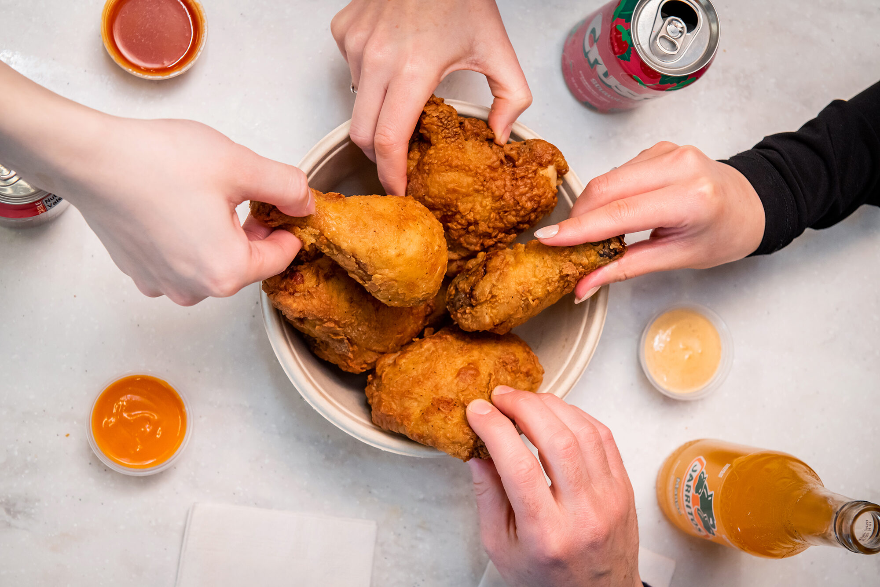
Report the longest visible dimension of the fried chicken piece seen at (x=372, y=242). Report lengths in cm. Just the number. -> 10.9
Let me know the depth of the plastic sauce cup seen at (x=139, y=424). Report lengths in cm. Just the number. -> 50.6
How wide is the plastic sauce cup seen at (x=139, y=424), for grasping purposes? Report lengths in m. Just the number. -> 0.071
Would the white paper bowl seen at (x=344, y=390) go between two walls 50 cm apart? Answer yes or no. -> yes
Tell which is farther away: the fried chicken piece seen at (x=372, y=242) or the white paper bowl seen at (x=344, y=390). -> white paper bowl
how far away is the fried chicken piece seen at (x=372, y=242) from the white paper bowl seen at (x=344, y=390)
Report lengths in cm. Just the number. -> 12.3
